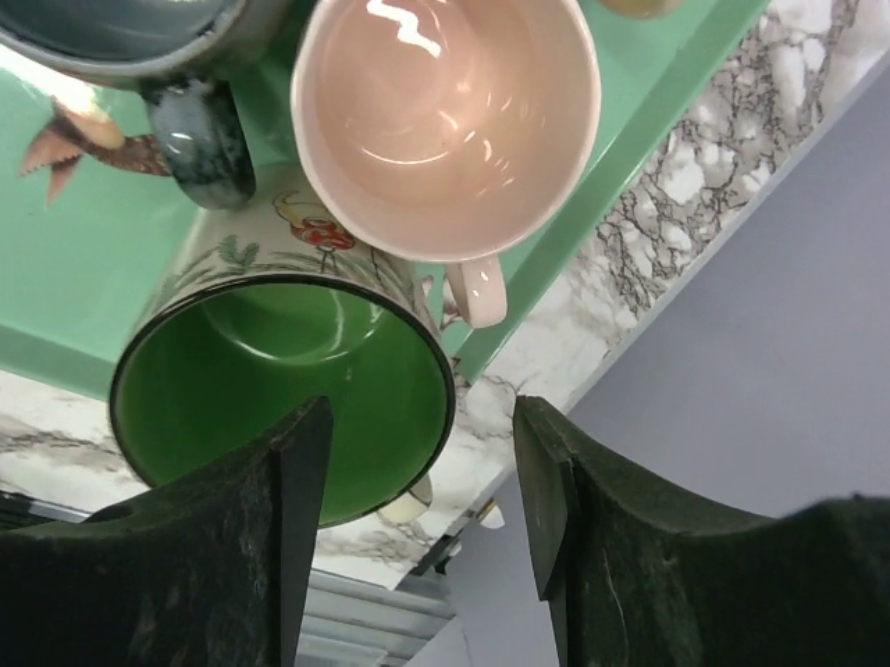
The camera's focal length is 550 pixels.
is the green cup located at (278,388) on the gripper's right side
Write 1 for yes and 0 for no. 0
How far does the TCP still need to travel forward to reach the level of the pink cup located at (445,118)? About 0.137 meters along the axis.
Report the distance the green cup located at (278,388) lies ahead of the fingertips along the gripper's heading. 0.050 meters more.
